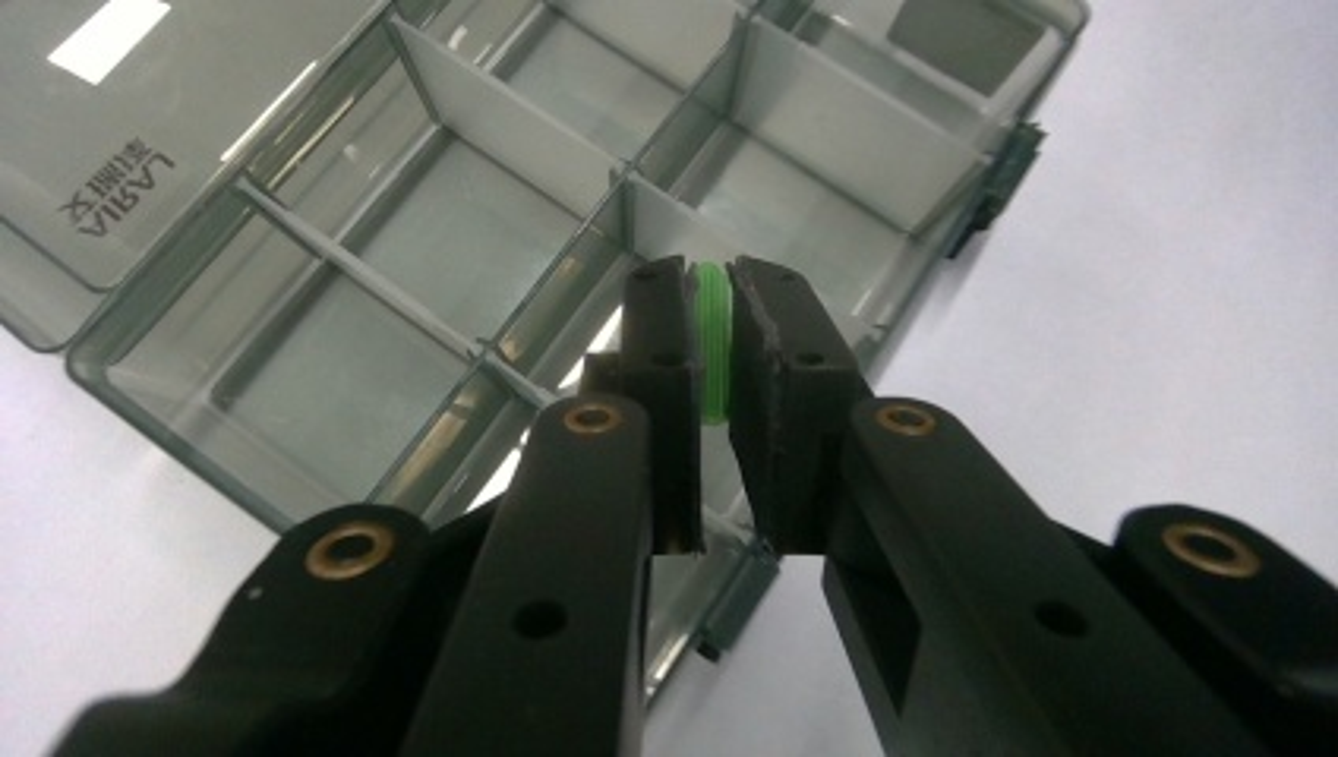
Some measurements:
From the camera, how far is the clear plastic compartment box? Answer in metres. The clear plastic compartment box sits about 0.137 meters away.
